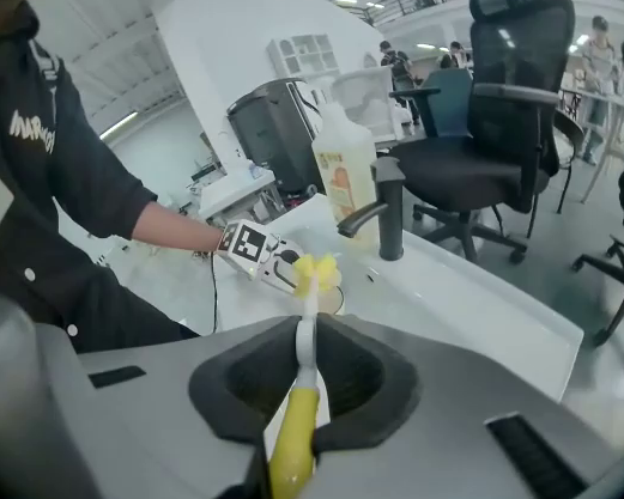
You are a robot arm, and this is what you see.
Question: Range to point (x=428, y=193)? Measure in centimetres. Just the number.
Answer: 47.1

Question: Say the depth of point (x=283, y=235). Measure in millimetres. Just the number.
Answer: 514

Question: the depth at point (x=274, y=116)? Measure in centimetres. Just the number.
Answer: 115.4

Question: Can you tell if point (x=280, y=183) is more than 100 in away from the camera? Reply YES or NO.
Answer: NO

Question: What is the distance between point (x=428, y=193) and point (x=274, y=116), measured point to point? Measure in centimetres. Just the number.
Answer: 126.5

